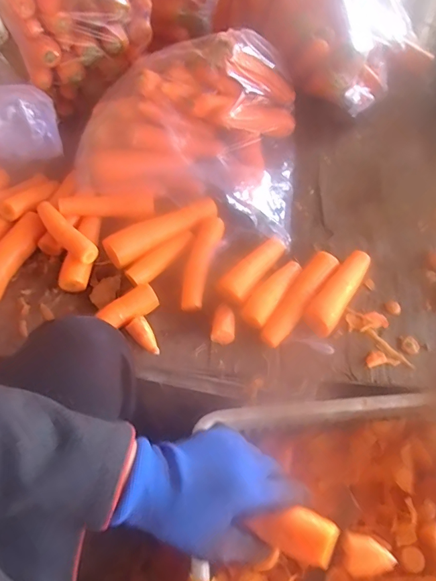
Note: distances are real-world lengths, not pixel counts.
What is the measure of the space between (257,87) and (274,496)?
629 mm

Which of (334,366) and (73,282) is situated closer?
(334,366)

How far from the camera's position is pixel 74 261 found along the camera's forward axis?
0.639 meters

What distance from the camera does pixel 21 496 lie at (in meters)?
0.299

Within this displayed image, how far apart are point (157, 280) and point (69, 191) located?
0.733 feet

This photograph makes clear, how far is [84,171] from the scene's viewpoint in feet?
2.325

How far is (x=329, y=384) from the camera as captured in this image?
1.866 ft

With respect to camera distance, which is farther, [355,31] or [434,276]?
[355,31]

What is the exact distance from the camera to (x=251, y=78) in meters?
0.714

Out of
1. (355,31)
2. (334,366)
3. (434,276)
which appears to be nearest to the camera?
(334,366)

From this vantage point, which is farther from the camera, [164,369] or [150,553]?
[150,553]

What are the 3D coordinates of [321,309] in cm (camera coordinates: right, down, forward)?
(14.2, 2.6, 59.3)

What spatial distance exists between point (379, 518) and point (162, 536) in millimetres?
346

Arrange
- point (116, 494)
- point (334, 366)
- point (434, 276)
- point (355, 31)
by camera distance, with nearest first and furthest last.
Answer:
point (116, 494)
point (334, 366)
point (434, 276)
point (355, 31)

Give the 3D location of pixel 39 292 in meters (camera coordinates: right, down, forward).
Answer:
(-0.279, 0.004, 0.677)

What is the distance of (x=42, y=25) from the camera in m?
0.727

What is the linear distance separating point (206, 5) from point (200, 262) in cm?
61.0

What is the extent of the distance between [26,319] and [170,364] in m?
0.232

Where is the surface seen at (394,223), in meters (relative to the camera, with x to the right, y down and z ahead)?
(0.287, -0.109, 0.704)

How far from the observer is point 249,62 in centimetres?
70.2

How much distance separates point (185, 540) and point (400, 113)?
2.675ft

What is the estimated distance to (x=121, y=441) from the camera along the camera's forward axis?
0.335 meters

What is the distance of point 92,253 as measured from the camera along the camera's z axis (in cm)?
63.0
